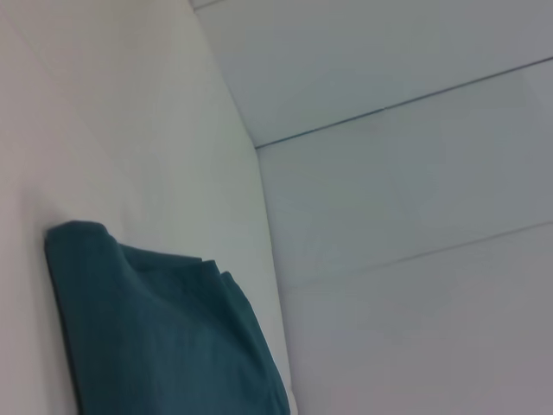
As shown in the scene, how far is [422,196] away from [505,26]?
1.202 feet

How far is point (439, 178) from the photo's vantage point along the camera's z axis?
1059 mm

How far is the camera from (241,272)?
0.745m

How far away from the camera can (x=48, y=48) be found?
35.9cm

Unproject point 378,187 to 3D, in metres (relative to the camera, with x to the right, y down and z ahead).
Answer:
(0.222, -0.050, 1.087)

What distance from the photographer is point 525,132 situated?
3.494 ft

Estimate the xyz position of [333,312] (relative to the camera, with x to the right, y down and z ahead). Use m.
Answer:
(0.117, 0.188, 0.978)

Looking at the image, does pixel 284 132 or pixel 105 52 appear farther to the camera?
pixel 284 132

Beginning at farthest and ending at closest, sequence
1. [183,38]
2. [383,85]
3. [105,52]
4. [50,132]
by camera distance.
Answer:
[383,85] > [183,38] > [105,52] > [50,132]

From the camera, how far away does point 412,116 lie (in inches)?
45.26

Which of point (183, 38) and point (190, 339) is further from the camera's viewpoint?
point (183, 38)

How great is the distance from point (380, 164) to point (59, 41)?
82.8 cm

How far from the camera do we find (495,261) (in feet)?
3.110

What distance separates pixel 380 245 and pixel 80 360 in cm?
80.6

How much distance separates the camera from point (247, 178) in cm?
101.3

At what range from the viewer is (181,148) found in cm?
61.5

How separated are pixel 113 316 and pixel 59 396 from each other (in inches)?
1.86
